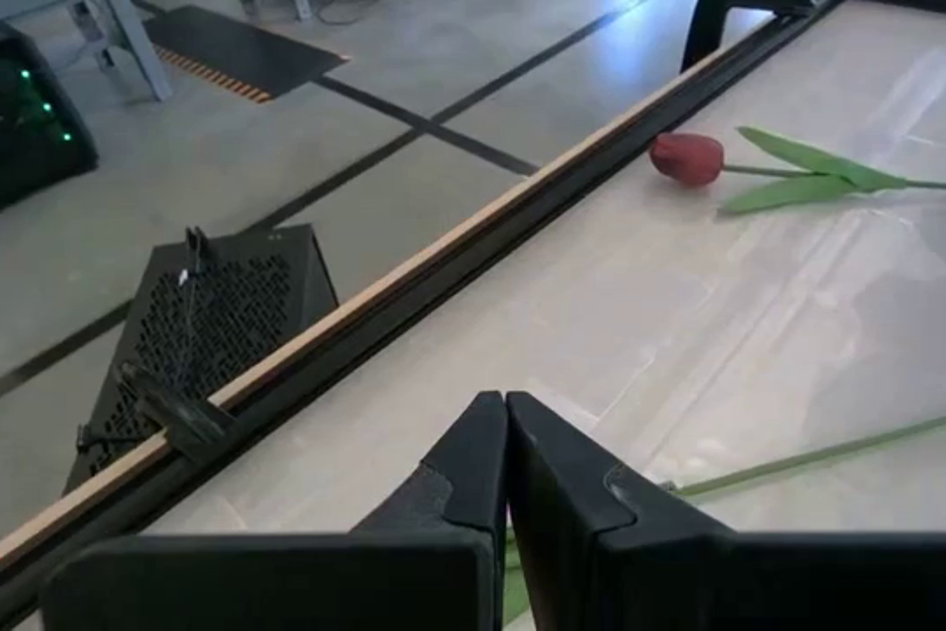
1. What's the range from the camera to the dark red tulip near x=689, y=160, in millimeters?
373
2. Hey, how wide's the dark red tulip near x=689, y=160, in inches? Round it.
2
